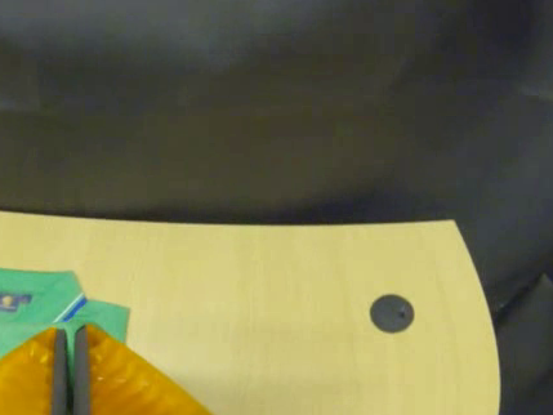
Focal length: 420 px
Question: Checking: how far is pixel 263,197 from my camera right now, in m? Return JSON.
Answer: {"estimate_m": 0.506}

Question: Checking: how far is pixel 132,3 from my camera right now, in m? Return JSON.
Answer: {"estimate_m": 0.296}

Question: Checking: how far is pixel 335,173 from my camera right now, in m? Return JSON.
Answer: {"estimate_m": 0.489}

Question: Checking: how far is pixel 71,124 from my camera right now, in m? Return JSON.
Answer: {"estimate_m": 0.379}

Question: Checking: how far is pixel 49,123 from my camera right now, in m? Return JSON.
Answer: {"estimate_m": 0.372}

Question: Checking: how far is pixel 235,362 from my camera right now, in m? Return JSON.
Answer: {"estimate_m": 0.380}

